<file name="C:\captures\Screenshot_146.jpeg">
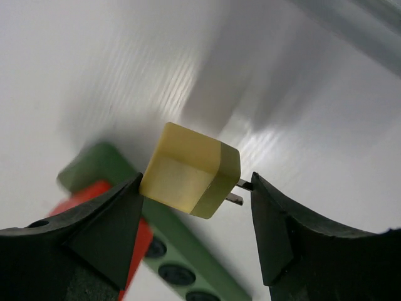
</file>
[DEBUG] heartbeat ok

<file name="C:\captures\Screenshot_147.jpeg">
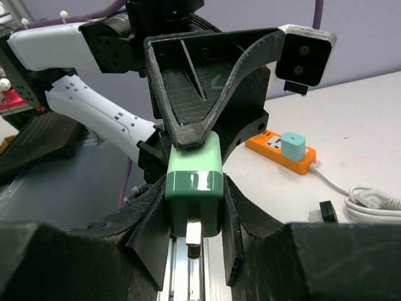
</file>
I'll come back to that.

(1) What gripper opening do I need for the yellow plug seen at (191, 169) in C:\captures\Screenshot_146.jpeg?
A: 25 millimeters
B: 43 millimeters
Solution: B
